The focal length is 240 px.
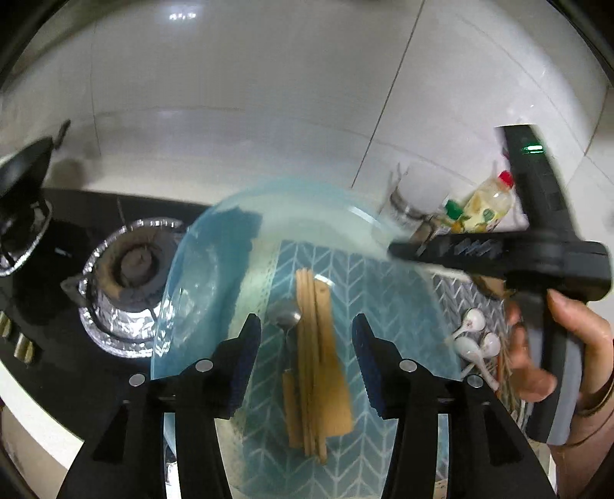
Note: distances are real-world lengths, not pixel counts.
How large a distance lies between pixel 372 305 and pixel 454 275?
0.231 metres

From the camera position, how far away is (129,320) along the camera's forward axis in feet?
0.724

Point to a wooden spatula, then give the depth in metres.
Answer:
[332, 369], 0.244 metres

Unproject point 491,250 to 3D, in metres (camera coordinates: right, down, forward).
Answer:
(0.090, -0.005, 0.090)

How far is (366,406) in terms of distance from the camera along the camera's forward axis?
23.5cm

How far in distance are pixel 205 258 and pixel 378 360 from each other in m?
0.280

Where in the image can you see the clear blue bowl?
[200,276]

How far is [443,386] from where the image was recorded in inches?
2.51

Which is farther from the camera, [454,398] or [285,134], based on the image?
[285,134]

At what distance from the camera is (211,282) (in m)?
0.285

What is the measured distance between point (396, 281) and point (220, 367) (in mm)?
343

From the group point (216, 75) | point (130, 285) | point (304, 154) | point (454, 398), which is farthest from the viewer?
point (304, 154)

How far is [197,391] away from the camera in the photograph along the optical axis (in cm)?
6.1

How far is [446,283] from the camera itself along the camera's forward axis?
1.304ft

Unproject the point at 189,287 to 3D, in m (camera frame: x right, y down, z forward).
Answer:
(-0.146, 0.034, 0.267)

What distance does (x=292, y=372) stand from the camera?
0.243m

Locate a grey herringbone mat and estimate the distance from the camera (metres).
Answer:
(453, 292), 0.389 metres

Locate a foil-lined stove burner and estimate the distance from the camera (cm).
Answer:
(131,276), 23.1 cm

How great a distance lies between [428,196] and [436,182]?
0.126ft

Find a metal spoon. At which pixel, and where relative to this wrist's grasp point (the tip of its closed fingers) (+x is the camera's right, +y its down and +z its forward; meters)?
[285, 317], offset (-0.026, 0.035, 0.154)

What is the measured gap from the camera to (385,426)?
22.1 centimetres

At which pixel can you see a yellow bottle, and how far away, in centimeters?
(487, 204), 33.4 centimeters

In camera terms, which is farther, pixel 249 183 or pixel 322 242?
pixel 249 183
